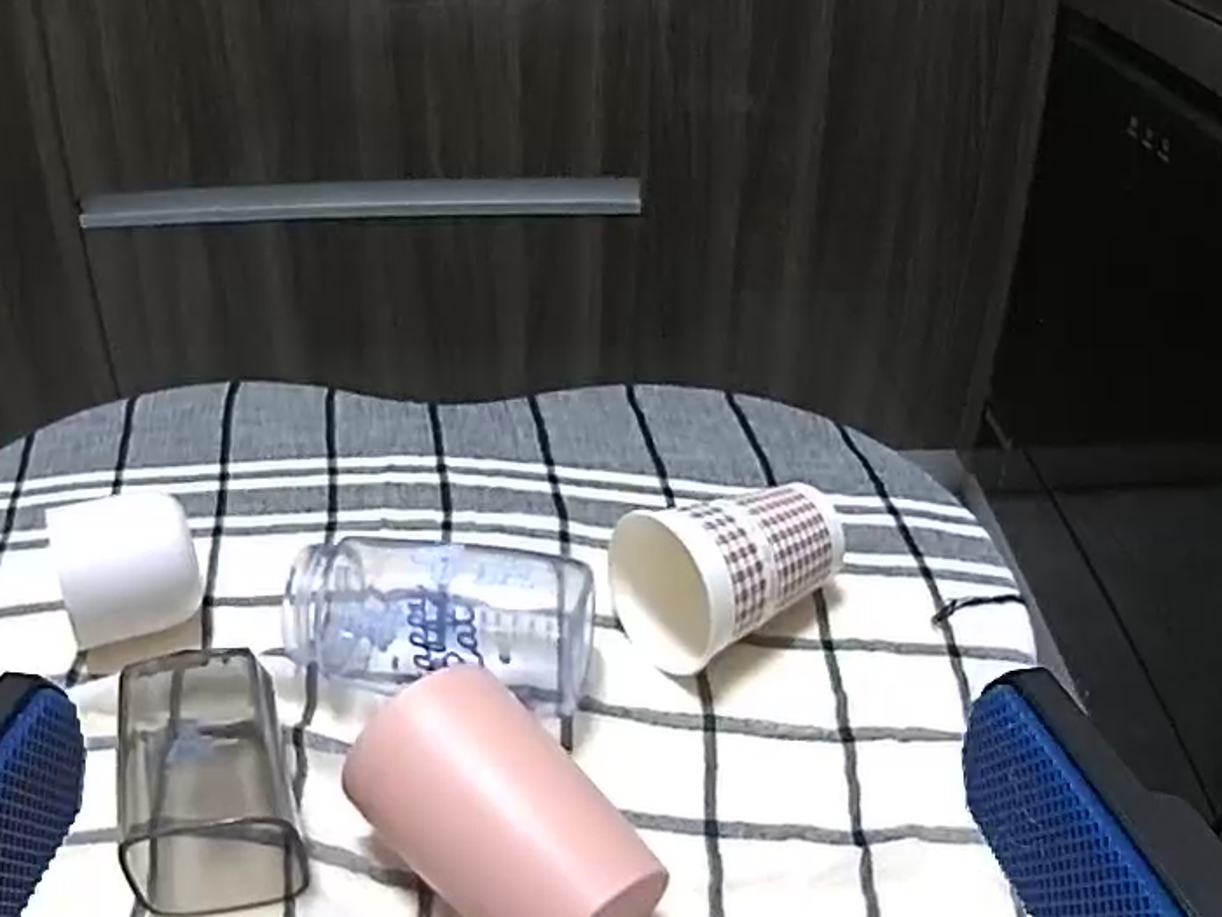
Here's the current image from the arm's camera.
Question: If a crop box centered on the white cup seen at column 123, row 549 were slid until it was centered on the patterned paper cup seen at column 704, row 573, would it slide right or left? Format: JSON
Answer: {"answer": "right"}

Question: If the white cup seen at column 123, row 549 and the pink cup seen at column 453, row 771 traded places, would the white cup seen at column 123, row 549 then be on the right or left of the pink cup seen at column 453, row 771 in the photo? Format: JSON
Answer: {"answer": "right"}

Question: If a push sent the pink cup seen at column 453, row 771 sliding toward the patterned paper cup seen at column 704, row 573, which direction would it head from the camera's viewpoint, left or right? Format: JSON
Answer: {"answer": "right"}

